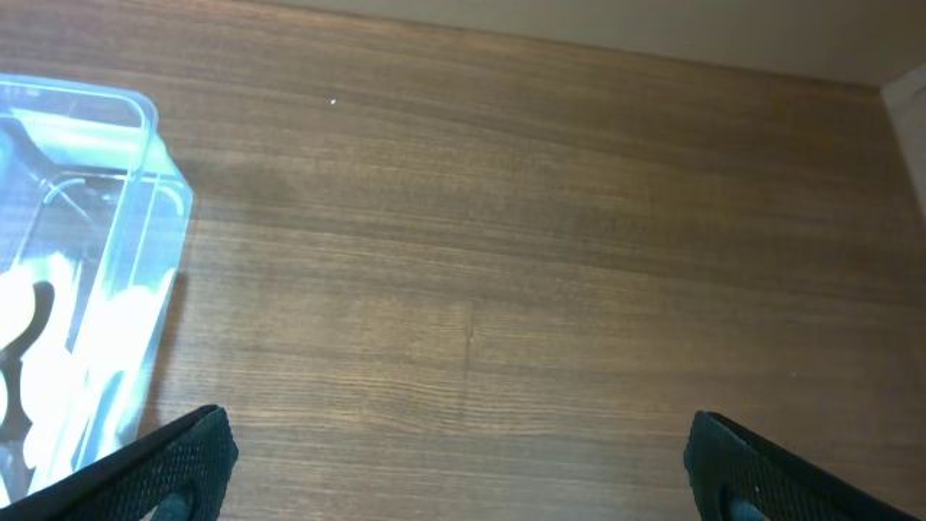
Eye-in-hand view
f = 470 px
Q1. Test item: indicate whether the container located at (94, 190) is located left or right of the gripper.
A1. left

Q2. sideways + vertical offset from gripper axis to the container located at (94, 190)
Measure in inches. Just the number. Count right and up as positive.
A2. (-11.3, -1.2)

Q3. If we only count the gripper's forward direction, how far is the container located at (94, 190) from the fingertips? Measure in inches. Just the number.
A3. 11.0

